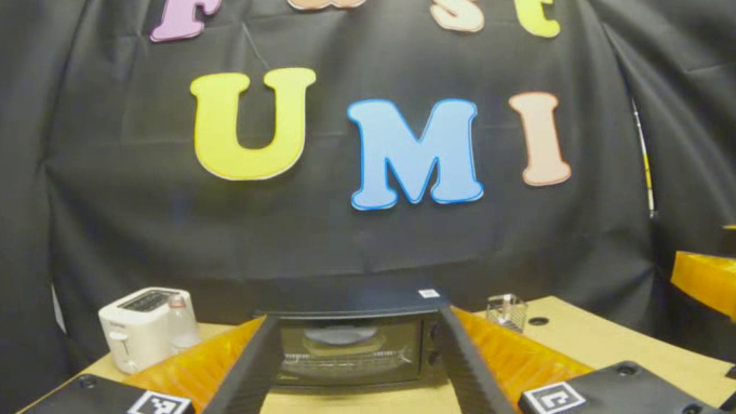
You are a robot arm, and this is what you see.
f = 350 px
The surface at column 161, row 302 vs the surface at column 452, row 141, which is nearer the lens? The nearer one is the surface at column 161, row 302.
From this vantage point, how far off is the surface at column 553, row 95? That's 39.0 inches.
Which is closer to the camera if you compare the surface at column 481, row 149 and the surface at column 199, row 394? The closer one is the surface at column 199, row 394.
At what distance from the camera does the surface at column 353, row 69 appear? Roughly 36.2 inches.
How far off is the surface at column 498, row 138 from whoever took this picture? 38.0 inches or so.
Estimate the distance that separates the surface at column 199, row 394 and the surface at column 452, row 141. Approximately 37.4 inches.
